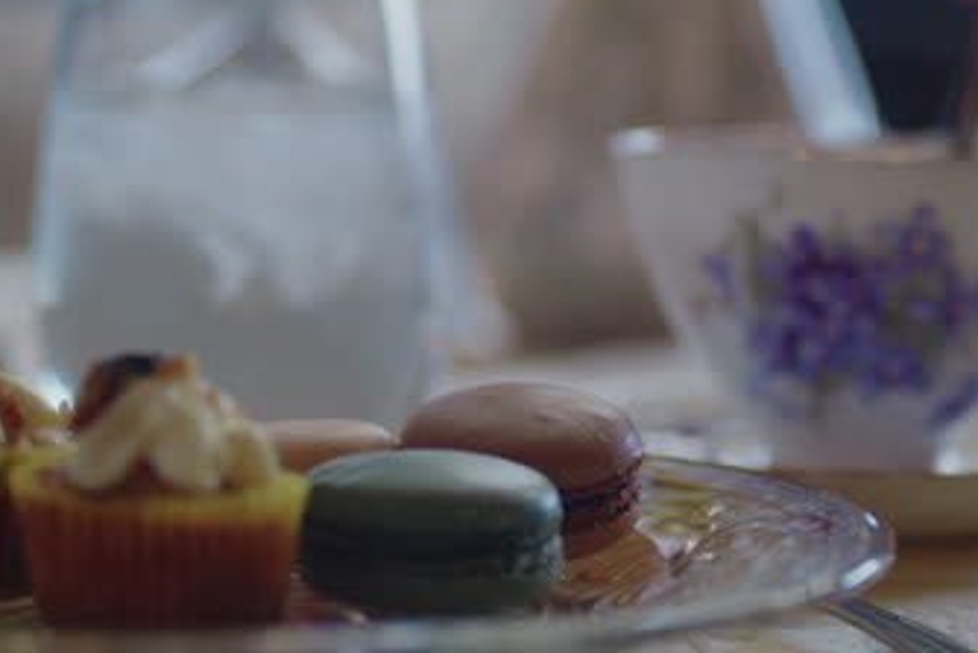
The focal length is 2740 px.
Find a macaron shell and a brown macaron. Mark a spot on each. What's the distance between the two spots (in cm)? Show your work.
Macaron shell: at (431, 531), depth ≈ 42.6 cm
Brown macaron: at (549, 449), depth ≈ 47.3 cm
Offset across the image ≈ 2.1 cm
Depth offset = 47.3 − 42.6 = 4.7 cm
Distance = √(offset across the image² + depth offset²) = √(2.1² + 4.7²) = 5.1 cm
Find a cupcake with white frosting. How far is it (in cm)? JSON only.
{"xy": [159, 508], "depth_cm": 42.0}
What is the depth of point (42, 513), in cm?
42.5
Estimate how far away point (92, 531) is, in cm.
41.9
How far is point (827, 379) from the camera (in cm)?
60.4
